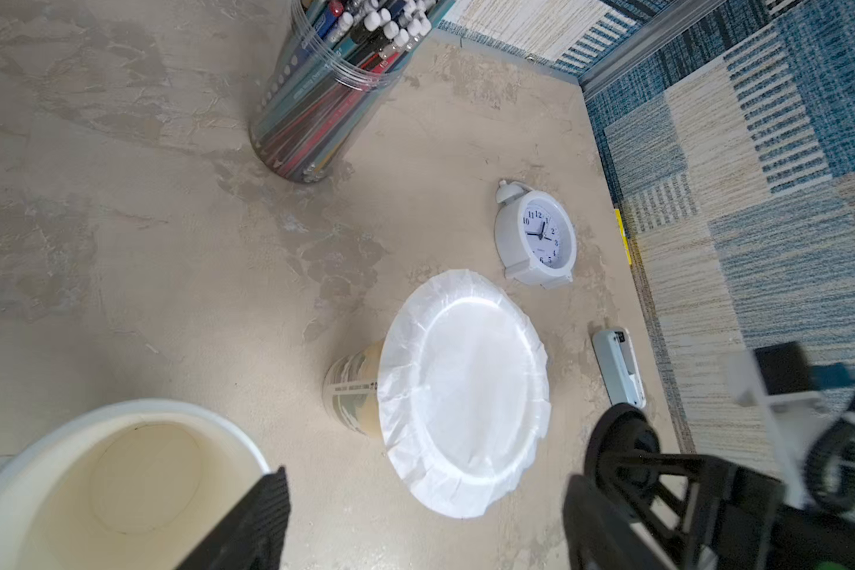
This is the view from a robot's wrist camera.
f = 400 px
Hey, could you tell me where the white clock sits relative to the gripper camera? Give me x, y, z in inches, with the axes defined as x right, y up, z backward. Answer: [5.4, 1.7, -19.5]
